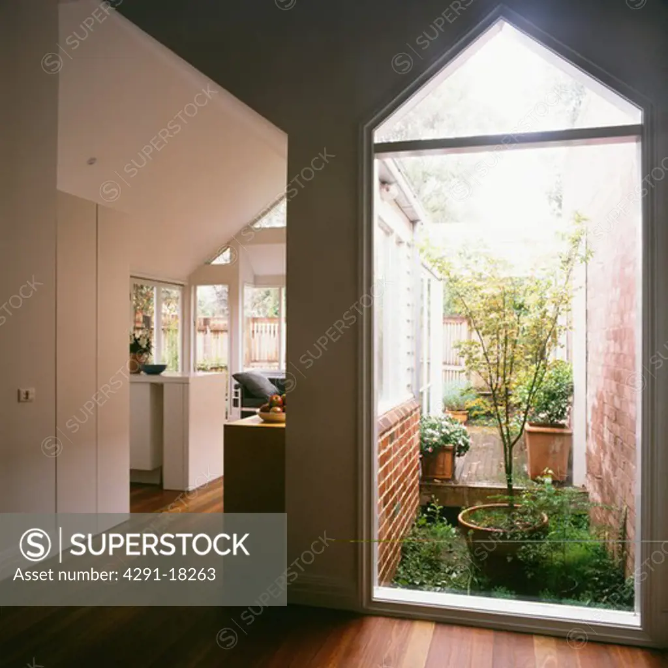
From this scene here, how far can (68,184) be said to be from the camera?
614cm

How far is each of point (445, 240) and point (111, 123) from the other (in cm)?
338

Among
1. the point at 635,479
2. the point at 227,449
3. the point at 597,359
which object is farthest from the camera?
the point at 597,359

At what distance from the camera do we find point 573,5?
8.86ft

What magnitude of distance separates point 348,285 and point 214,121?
4661 mm

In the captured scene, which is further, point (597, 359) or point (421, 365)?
point (421, 365)

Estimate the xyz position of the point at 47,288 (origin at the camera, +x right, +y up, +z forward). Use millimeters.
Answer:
(-1645, 261, 3596)

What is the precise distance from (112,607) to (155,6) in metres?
2.95

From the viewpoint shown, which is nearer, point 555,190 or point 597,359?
point 597,359

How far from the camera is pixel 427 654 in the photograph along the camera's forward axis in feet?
8.16

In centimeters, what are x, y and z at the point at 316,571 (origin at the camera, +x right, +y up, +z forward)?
(-8, -112, 295)

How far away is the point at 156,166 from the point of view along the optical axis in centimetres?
688

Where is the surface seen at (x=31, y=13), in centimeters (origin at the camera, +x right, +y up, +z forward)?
(-169, 180, 350)

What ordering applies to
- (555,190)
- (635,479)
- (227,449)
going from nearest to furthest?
(635,479) → (227,449) → (555,190)

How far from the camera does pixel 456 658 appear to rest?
8.07ft

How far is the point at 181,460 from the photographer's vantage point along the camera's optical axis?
5234 millimetres

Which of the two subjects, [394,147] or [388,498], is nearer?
[394,147]

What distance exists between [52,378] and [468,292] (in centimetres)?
259

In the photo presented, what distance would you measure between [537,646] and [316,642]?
907 millimetres

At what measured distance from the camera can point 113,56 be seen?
492cm

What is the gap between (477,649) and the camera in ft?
8.33

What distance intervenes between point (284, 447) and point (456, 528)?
217cm

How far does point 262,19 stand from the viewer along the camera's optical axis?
306 cm
